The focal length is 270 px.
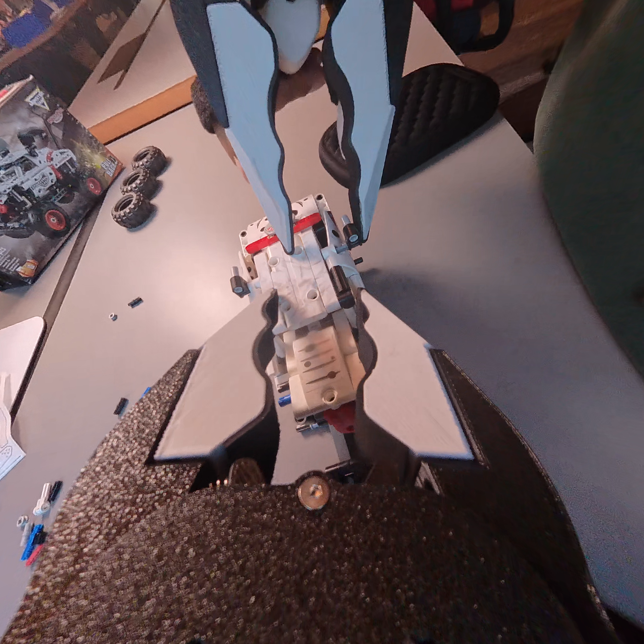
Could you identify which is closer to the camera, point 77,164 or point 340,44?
point 340,44

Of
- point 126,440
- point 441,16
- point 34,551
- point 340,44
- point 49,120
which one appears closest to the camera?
point 126,440

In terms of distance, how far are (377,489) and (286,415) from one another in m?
0.167

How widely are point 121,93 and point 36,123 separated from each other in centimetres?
28.8

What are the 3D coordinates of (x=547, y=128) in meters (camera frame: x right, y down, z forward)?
(0.171, -0.146, 0.205)

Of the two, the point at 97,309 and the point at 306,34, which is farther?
the point at 97,309

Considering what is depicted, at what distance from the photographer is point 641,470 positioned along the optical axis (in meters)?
0.139

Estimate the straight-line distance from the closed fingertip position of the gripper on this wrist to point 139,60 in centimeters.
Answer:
93.7

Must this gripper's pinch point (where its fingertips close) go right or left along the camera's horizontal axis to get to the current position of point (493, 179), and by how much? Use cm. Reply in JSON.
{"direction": "right", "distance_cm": 15.4}

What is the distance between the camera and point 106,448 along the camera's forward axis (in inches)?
2.50

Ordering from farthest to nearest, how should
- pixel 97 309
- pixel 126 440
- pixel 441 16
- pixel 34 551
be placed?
pixel 441 16 > pixel 97 309 > pixel 34 551 > pixel 126 440

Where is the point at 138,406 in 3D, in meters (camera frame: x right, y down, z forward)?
(-0.050, 0.023, 0.073)

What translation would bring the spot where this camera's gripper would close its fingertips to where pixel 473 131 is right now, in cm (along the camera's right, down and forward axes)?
(15.3, -17.8, 12.1)

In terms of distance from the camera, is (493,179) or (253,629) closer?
(253,629)

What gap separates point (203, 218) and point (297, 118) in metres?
0.200

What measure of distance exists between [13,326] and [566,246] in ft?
2.103

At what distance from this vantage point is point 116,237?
0.406 m

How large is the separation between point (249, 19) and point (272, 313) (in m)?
0.121

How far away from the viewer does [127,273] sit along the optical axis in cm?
35.7

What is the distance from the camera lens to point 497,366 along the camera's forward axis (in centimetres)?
17.9

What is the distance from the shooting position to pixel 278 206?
0.140 m

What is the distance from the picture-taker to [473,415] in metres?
0.072

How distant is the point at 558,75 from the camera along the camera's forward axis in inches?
7.85

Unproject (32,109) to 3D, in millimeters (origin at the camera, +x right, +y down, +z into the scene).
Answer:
(-417, -306, 389)

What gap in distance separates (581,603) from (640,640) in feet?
0.471

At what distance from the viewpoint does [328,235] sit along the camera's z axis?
0.525ft

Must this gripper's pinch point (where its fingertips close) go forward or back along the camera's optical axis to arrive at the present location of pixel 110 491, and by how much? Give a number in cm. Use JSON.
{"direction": "back", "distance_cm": 9.7}
